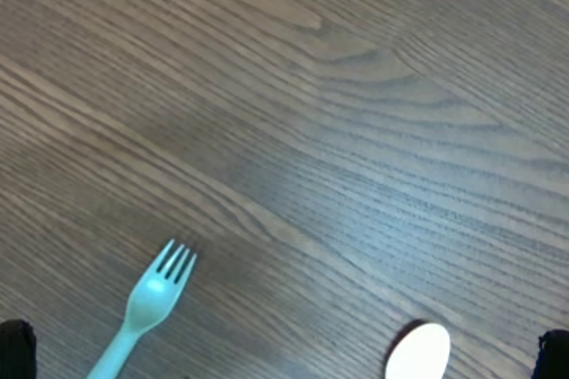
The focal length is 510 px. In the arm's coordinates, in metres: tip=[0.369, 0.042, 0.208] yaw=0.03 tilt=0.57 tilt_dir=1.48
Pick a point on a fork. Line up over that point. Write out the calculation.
Fork: pixel (159, 285)
Where the gripper would land: (260, 261)
Offset right in the picture ≈ -0.058 m
Offset up in the picture ≈ -0.013 m
Picture right, in the arm's axes = (cos(yaw), sin(yaw)) = (cos(0.03), sin(0.03)) = (1.000, 0.030)
Picture up, in the arm's axes = (-sin(yaw), cos(yaw)) = (-0.030, 1.000)
Move = offset right × picture right + offset up × picture up = -0.058 × (1.000, 0.030) + (-0.013) × (-0.030, 1.000) = (-0.058, -0.015) m
New position = tip + move = (0.369, 0.042) + (-0.058, -0.015) = (0.311, 0.027) m
Distance to move = √((-0.058)² + (-0.015)²) = 0.060 m
Lined up before the move (within 0.02 m)? 0.060 ≥ 0.02, so no
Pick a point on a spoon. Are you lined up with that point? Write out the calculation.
Spoon: pixel (418, 359)
Where the gripper would land: (260, 261)
Offset right in the picture ≈ 0.095 m
Offset up in the picture ≈ -0.058 m
Picture right, in the arm's axes = (cos(yaw), sin(yaw)) = (cos(0.03), sin(0.03)) = (1.000, 0.030)
Picture up, in the arm's axes = (-sin(yaw), cos(yaw)) = (-0.030, 1.000)
Move = offset right × picture right + offset up × picture up = 0.095 × (1.000, 0.030) + (-0.058) × (-0.030, 1.000) = (0.097, -0.055) m
New position = tip + move = (0.369, 0.042) + (0.097, -0.055) = (0.466, -0.013) m
Distance to move = √(0.097² + (-0.055)²) = 0.112 m
Lined up (within 0.02 m)? 0.112 ≥ 0.02, so no
